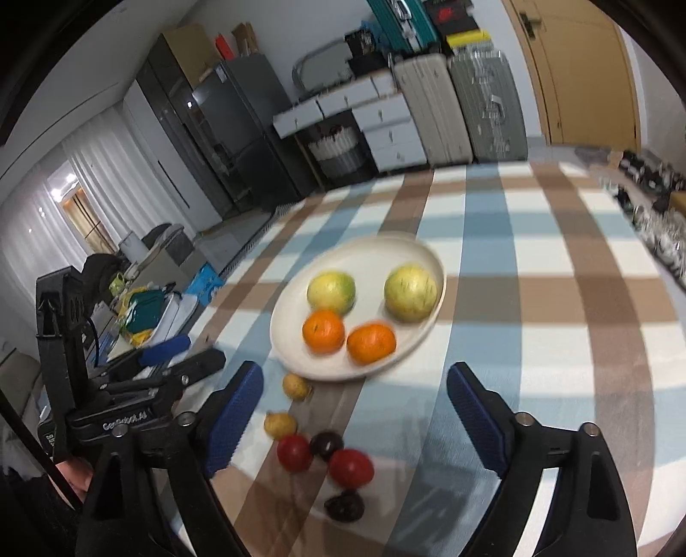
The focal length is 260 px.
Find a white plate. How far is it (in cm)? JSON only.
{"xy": [370, 258], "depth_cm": 33.4}
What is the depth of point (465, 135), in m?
1.340
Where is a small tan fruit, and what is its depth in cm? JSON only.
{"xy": [279, 424], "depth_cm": 19.3}
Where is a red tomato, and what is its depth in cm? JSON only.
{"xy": [351, 468], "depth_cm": 14.5}
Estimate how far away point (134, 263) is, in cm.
123.8
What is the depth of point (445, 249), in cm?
30.6
